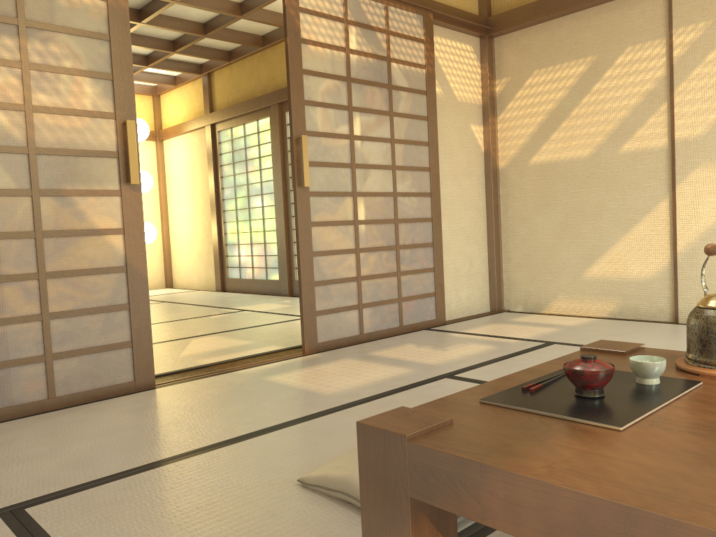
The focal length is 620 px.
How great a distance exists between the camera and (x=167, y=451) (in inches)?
82.5

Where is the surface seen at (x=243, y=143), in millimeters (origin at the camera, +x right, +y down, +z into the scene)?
(-1438, -1570, 7801)

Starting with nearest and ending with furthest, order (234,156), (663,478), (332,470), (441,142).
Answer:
(663,478), (332,470), (441,142), (234,156)

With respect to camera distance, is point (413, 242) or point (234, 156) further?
point (234, 156)

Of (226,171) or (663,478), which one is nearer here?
(663,478)

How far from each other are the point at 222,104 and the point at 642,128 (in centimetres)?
545

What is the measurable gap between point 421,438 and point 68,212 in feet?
7.43

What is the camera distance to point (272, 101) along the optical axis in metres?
7.14

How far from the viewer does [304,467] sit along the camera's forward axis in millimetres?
1889

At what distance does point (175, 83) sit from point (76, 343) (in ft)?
22.2

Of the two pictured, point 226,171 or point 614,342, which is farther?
point 226,171

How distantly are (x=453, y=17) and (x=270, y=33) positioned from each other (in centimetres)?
310

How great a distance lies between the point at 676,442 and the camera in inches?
39.8

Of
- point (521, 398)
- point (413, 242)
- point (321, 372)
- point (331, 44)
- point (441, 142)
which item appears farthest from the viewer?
point (441, 142)

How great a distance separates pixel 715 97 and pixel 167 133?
7.28 meters

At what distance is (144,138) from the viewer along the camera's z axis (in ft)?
28.1

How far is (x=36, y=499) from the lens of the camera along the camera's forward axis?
1.75 m

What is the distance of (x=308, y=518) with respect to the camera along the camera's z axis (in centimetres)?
155

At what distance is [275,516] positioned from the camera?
1569mm

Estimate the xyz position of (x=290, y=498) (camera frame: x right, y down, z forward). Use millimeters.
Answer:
(-182, 620, 1674)

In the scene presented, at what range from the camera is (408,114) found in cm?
430

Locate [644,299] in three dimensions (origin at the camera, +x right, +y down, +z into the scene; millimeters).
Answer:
(1994, 217, 4319)

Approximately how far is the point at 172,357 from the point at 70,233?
123cm
